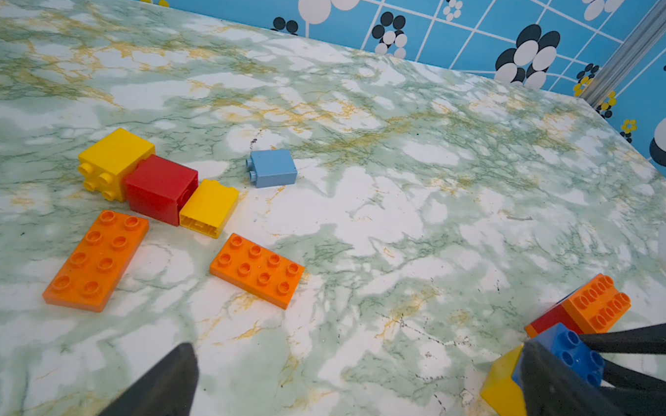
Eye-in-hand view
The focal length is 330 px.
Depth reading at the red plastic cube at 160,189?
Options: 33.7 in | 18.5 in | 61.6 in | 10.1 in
10.1 in
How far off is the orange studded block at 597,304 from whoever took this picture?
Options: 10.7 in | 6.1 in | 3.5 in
10.7 in
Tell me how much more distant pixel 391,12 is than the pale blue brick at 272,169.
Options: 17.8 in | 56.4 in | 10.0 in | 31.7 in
10.0 in
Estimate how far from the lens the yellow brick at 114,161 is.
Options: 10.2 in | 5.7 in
10.2 in
